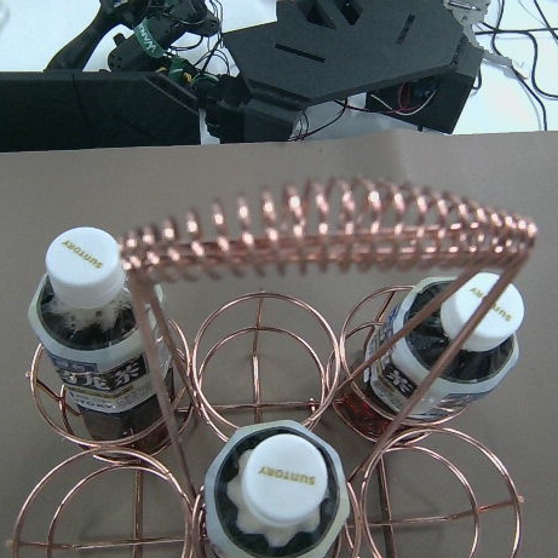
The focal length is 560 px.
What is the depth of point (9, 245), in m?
0.469
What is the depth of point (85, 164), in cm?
50.9
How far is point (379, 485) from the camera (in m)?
0.410
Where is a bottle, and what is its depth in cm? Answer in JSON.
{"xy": [274, 487], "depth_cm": 20.0}
